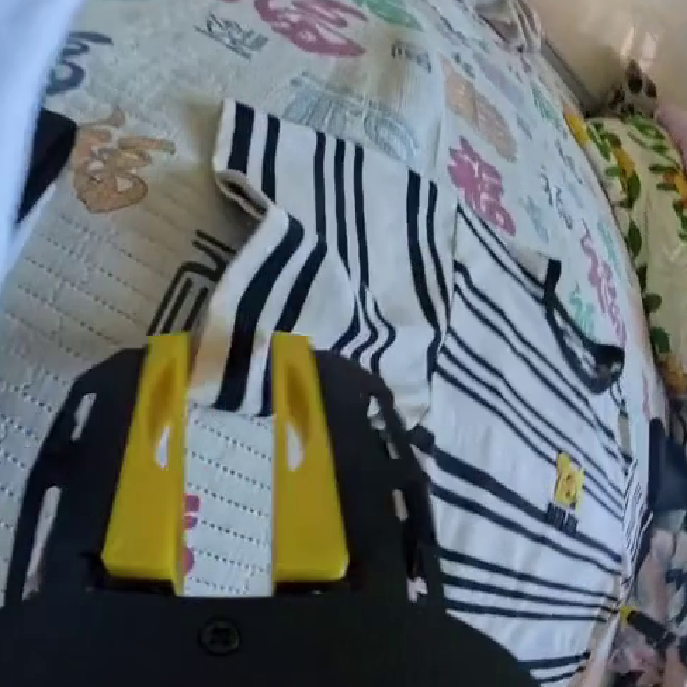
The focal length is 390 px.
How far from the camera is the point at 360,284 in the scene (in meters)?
0.276

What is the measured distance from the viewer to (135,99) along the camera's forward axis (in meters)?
0.209

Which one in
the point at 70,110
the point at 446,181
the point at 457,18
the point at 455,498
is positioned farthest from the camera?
the point at 457,18

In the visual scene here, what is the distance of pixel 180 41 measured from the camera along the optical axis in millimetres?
249

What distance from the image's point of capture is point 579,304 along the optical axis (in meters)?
0.570

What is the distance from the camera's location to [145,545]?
5.8cm

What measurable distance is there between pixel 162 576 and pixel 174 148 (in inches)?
9.57

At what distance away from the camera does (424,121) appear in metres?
0.402

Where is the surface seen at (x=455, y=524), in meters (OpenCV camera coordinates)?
(0.093, 0.138, 0.291)

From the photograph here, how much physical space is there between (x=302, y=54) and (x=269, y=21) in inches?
2.34

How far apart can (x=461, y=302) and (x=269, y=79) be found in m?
0.254

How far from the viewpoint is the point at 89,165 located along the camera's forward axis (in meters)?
0.181

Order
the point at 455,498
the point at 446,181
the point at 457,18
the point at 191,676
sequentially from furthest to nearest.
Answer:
the point at 457,18 > the point at 446,181 > the point at 455,498 > the point at 191,676

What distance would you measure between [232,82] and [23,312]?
0.240 meters

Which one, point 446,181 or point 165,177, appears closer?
point 165,177

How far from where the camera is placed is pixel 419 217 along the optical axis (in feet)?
1.095

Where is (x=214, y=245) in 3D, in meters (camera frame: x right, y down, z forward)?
(-0.074, -0.058, 0.217)

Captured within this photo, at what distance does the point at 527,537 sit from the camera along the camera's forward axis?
35.3 cm

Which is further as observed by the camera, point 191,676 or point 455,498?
point 455,498

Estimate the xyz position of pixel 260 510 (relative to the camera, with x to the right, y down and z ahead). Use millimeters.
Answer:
(-42, 93, 205)

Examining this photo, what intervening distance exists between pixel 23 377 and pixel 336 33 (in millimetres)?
497

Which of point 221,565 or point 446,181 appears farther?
point 446,181

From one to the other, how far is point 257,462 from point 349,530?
0.149 metres
